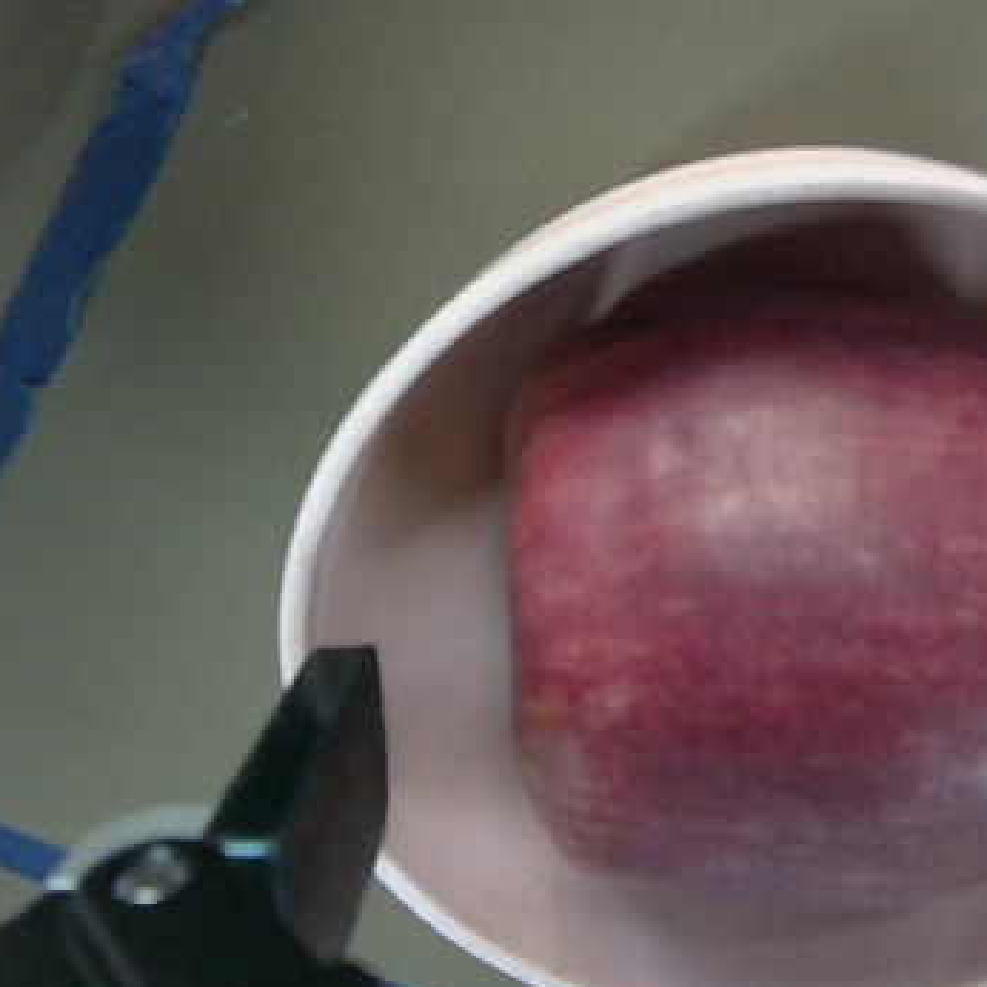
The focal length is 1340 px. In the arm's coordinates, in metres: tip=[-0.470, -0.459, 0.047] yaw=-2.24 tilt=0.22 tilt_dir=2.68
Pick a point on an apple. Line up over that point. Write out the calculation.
Apple: at (808, 557)
Going straight down, the gripper lands at: (778, 684)
Gap right in the picture ≈ 0.002 m
Gap up in the picture ≈ 0.028 m
Picture right, in the arm's axes = (cos(yaw), sin(yaw)) = (cos(-2.24), sin(-2.24)) = (-0.620, -0.784)
Picture up, in the arm's axes = (-sin(yaw), cos(yaw)) = (0.784, -0.620)
Move = gap right × picture right + gap up × picture up = 0.002 × (-0.620, -0.784) + 0.028 × (0.784, -0.620) = (0.021, -0.019) m
Goal = tip + move = (-0.470, -0.459) + (0.021, -0.019) = (-0.449, -0.478) m
Distance to move = √(0.021² + (-0.019)²) = 0.028 m
Lined up before moving (within 0.02 m)? 0.028 ≥ 0.02, so no
